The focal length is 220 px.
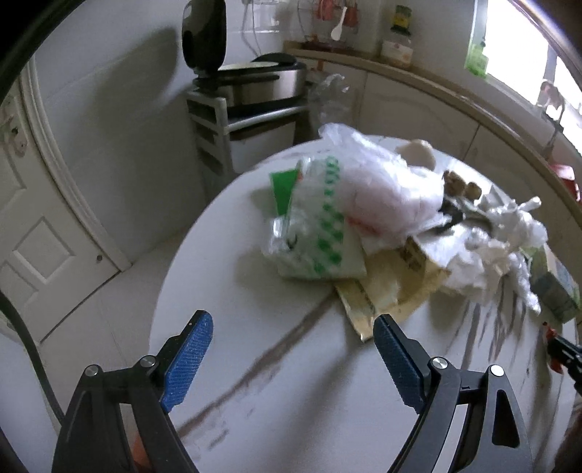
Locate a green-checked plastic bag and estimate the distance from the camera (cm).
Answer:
[317, 233], 17.9 cm

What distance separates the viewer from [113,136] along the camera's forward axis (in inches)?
25.81

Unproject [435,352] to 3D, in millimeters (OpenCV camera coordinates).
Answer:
(145, 98, 183)

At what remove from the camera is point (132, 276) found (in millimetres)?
1087

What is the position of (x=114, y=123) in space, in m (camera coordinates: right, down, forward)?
(-0.691, -0.516, 0.620)

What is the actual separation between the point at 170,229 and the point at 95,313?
0.68 meters

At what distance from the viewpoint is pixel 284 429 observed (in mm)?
140

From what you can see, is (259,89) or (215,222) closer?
(215,222)

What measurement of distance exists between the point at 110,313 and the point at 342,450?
1294 millimetres

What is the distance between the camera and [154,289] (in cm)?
105.7

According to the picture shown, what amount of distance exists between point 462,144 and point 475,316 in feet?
2.31

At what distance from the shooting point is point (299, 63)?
701 millimetres

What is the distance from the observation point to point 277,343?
0.592ft

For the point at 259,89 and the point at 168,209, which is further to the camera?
the point at 168,209

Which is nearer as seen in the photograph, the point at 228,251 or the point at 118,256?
the point at 228,251

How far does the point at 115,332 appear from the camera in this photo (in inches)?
35.27

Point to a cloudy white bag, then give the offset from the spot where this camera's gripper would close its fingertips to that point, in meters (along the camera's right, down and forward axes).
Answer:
(386, 193), offset (0.064, -0.074, 0.009)

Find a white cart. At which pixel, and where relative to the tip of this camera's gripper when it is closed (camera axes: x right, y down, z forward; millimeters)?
(222, 120), offset (-236, -510, 587)

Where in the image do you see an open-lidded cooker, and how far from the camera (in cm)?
[255, 76], 61.9 cm

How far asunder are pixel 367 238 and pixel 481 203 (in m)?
0.24

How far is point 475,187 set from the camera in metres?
0.27

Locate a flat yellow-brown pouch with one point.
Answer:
(389, 287)
